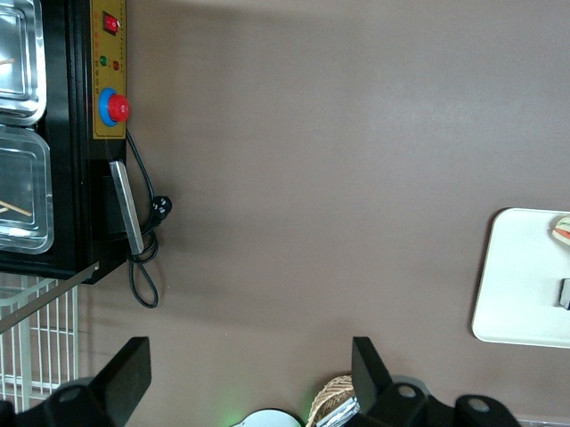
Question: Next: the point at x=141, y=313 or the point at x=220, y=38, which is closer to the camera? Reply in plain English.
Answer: Looking at the point at x=141, y=313 and the point at x=220, y=38, what sits nearer the lens is the point at x=220, y=38.

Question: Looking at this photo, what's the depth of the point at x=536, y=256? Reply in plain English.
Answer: The point at x=536, y=256 lies at roughly 0.599 metres from the camera.

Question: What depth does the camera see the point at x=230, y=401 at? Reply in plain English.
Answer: The depth of the point at x=230, y=401 is 0.693 metres.

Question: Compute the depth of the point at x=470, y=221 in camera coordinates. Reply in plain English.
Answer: The photo places the point at x=470, y=221 at a depth of 0.595 metres.

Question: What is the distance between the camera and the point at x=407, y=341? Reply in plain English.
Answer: The distance between the lens and the point at x=407, y=341 is 0.649 metres.

